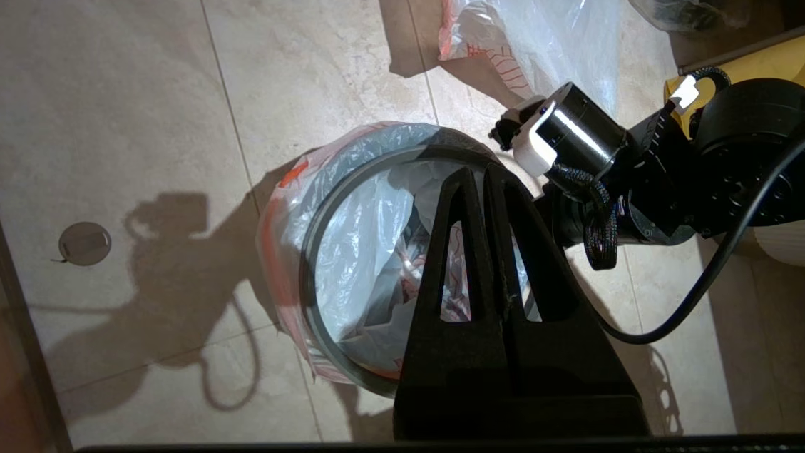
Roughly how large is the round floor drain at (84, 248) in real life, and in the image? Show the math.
Physical size ≈ 5.9 cm
Opposite edges: (84, 222), (84, 265)
Apparent size = 265 − 222 = 43 px
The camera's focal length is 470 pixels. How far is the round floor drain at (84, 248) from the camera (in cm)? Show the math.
Depth = focal length × physical size ÷ apparent size = 470 × 5.9 ÷ 43 = 64.5 cm
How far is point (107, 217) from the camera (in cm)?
64.1
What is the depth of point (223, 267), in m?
0.68
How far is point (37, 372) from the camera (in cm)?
60.2
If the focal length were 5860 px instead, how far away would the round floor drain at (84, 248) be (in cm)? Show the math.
Depth = focal length × physical size ÷ apparent size = 5860 × 5.9 ÷ 43 = 804.0 cm
